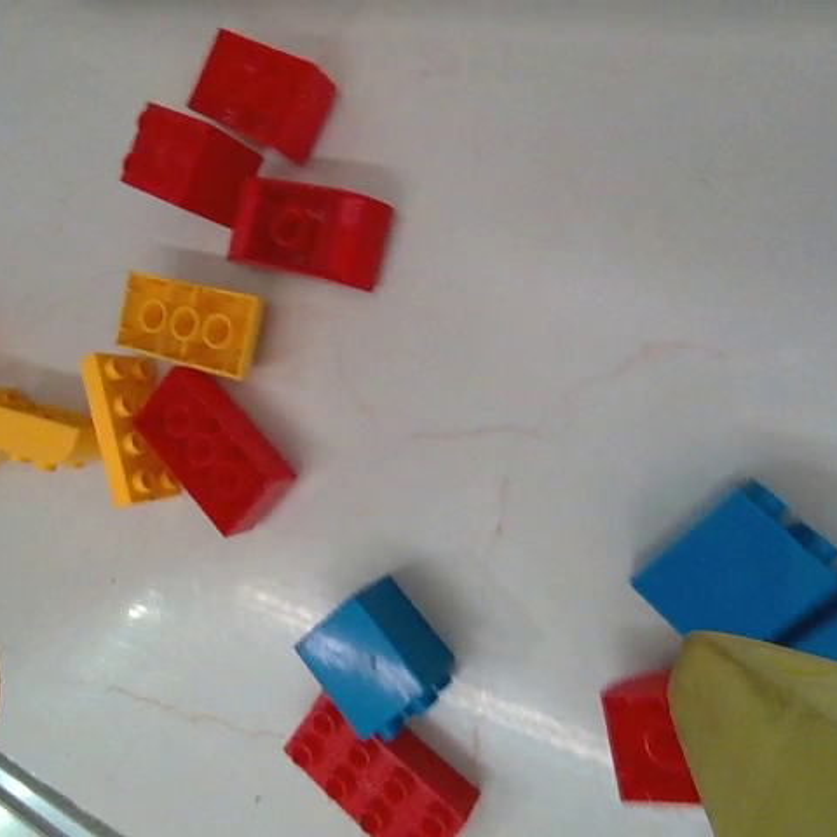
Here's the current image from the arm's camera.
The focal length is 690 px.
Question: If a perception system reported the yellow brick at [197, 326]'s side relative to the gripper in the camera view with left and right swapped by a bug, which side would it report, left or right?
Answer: right

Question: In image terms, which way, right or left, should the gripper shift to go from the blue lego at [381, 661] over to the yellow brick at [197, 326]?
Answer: left

